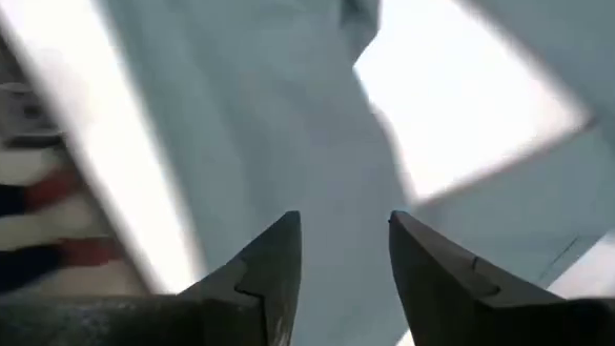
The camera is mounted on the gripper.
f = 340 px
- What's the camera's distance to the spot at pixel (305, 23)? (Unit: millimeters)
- Approximately 313 mm
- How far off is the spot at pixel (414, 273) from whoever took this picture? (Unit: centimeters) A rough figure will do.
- Approximately 9 cm
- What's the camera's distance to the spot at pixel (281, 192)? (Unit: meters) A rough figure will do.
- Approximately 0.33 m
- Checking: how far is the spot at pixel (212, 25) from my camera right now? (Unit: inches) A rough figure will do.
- Approximately 12 in
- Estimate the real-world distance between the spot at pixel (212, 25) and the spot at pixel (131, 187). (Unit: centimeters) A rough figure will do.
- Approximately 17 cm
